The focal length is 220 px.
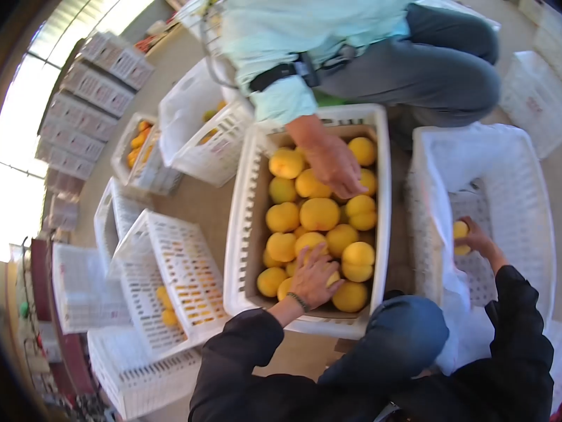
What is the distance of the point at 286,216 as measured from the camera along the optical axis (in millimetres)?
546

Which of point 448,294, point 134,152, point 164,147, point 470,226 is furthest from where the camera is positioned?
point 134,152

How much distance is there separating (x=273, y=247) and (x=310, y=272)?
134 millimetres

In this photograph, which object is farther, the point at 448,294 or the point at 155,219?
the point at 155,219

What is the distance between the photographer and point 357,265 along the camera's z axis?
16.62 inches

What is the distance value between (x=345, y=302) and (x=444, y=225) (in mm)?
265

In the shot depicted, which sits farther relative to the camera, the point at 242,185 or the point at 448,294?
the point at 242,185

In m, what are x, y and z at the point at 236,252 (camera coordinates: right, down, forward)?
(-0.108, 0.099, 0.503)

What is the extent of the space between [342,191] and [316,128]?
12.0 centimetres

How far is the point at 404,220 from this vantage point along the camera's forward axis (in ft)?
1.996

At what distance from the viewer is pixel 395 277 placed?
0.568 meters

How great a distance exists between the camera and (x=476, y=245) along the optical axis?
12.77 inches

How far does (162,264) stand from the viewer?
1.981 feet

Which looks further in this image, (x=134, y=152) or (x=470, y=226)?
(x=134, y=152)

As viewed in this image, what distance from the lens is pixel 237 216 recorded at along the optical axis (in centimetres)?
51.2

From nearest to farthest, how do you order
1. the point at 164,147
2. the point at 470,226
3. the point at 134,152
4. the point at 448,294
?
the point at 448,294, the point at 470,226, the point at 164,147, the point at 134,152

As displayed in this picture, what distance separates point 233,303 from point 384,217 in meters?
0.390

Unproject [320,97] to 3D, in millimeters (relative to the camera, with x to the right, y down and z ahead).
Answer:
(99, -308, 518)

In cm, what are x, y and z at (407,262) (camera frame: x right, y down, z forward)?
(38.8, 15.8, 56.7)

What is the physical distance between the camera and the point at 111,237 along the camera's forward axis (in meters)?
0.988

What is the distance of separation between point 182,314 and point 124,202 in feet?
2.451

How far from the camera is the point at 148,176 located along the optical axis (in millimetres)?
925

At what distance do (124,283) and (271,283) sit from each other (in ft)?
2.293
